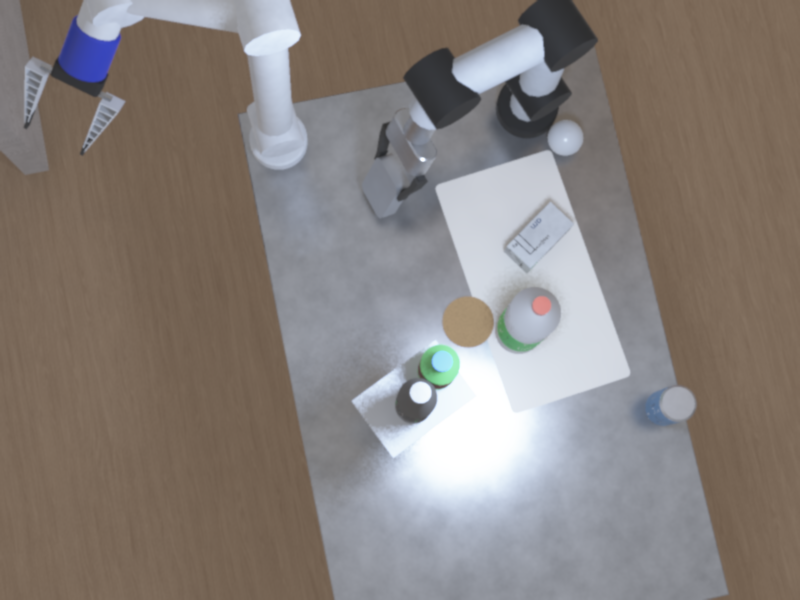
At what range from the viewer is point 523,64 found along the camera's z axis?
2038mm

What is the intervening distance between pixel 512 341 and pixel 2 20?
5.433 feet

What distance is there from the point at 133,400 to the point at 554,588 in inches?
54.37

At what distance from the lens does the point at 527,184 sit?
2.441m

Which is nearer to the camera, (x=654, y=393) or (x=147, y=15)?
(x=147, y=15)

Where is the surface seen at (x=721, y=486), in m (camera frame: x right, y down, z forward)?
(0.828, 0.480, 3.291)

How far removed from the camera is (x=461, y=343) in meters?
2.385

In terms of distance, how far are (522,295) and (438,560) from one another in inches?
20.81

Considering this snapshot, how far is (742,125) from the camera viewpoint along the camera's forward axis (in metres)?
3.446

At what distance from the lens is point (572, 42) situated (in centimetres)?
200.0

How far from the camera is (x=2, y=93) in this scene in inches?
117.18

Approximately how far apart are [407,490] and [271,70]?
2.717 feet

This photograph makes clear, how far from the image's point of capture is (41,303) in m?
3.308

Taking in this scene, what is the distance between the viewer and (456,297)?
7.883 feet

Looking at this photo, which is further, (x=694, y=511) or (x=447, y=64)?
(x=694, y=511)

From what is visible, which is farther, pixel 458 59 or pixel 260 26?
pixel 458 59

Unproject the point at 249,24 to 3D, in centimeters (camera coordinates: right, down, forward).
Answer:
(-20.9, -38.2, 177.5)
